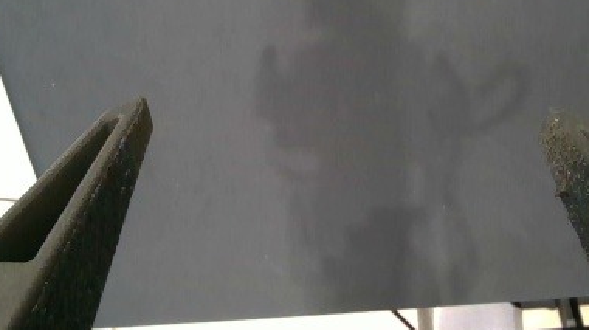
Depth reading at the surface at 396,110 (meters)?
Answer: about 0.327m
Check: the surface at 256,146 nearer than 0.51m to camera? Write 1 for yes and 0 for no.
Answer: 1
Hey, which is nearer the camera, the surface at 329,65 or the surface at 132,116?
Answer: the surface at 132,116
